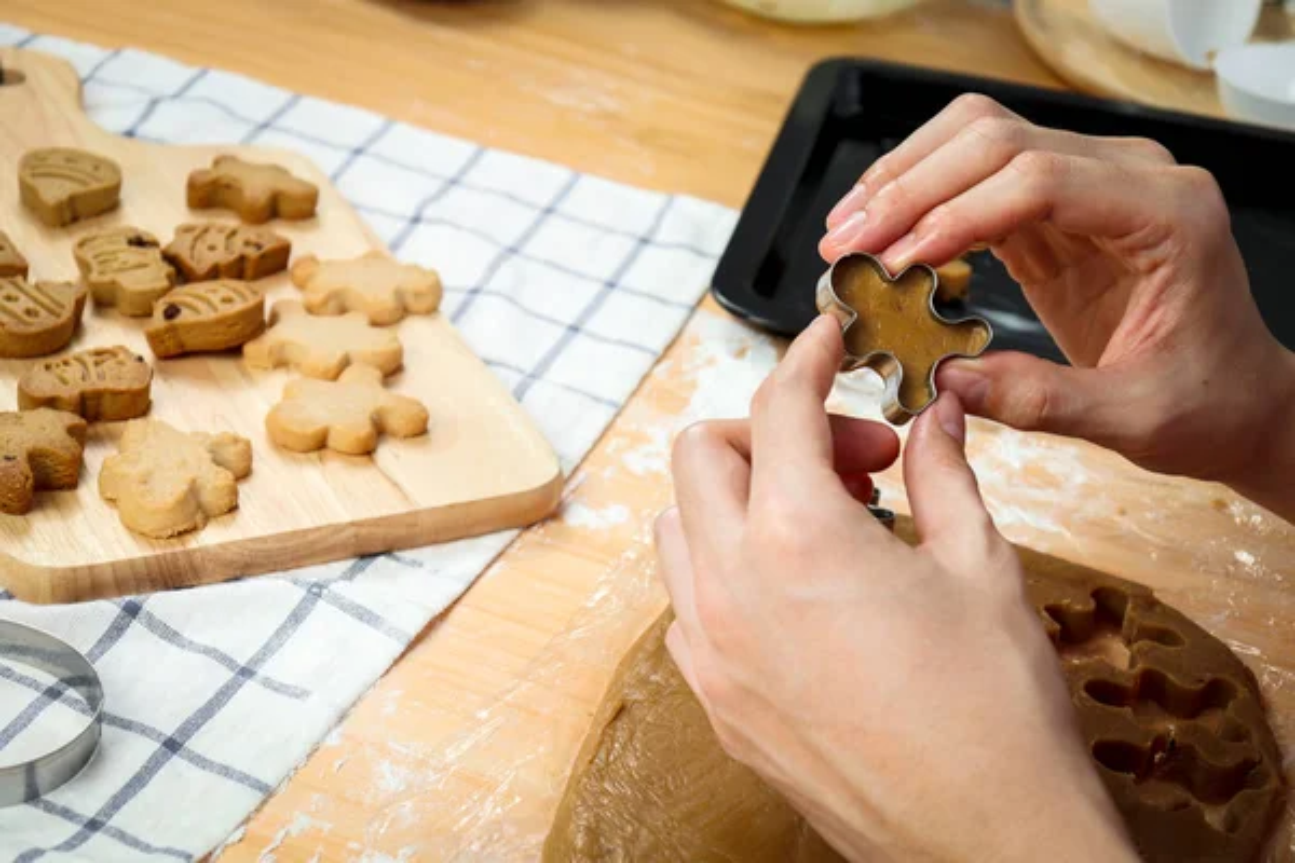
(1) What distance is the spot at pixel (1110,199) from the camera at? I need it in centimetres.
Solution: 61.6 cm
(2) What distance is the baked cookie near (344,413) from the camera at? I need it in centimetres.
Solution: 70.4 cm
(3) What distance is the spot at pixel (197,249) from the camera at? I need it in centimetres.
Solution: 77.0 cm
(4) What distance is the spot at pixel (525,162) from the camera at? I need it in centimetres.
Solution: 88.6 cm
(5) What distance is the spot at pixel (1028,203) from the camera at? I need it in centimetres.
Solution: 60.7 cm
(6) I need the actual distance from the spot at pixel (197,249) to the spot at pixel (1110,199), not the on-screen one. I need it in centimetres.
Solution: 31.9 cm
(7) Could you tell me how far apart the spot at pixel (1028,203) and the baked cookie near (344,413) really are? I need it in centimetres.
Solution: 22.6 cm
